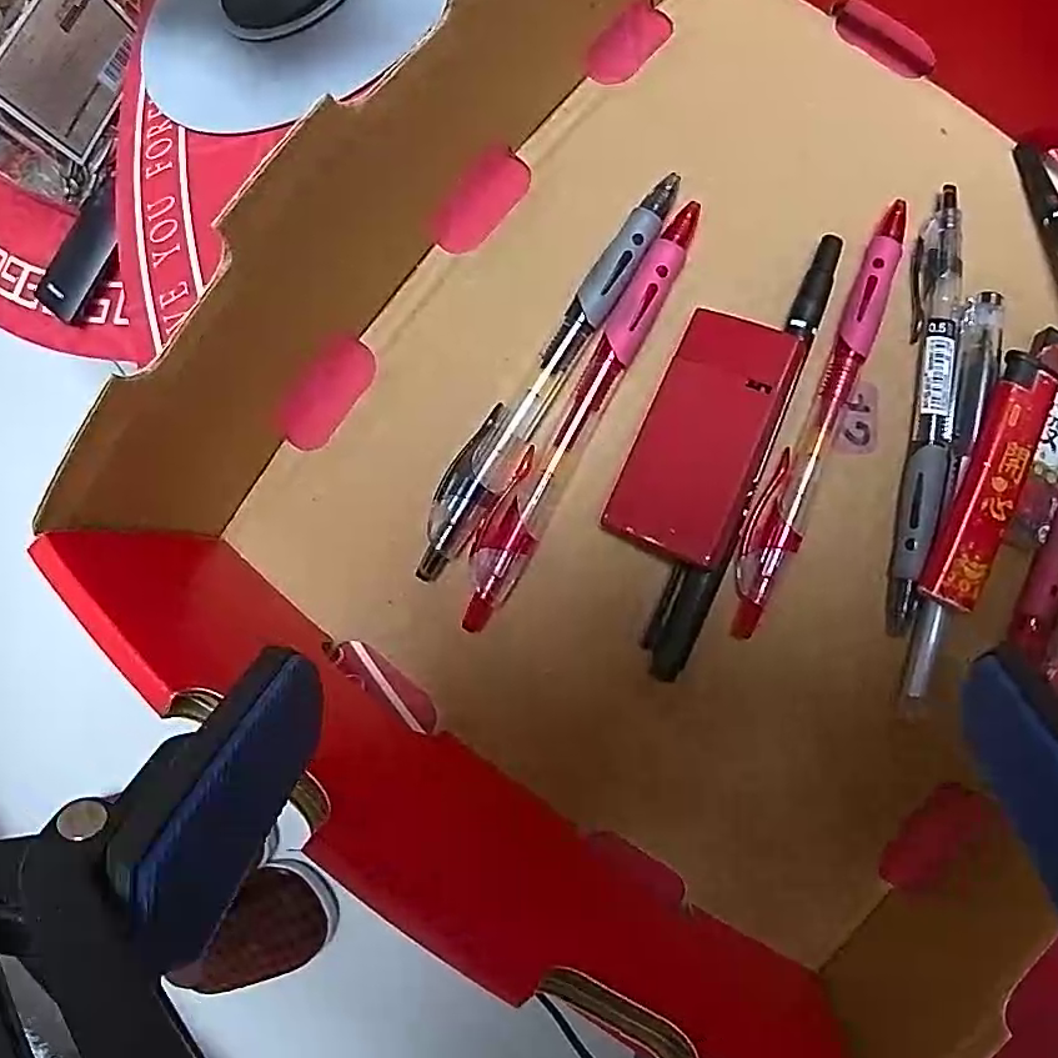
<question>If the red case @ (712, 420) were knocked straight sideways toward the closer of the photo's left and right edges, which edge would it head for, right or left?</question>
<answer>Right</answer>
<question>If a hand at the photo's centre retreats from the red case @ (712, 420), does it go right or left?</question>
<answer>Left</answer>
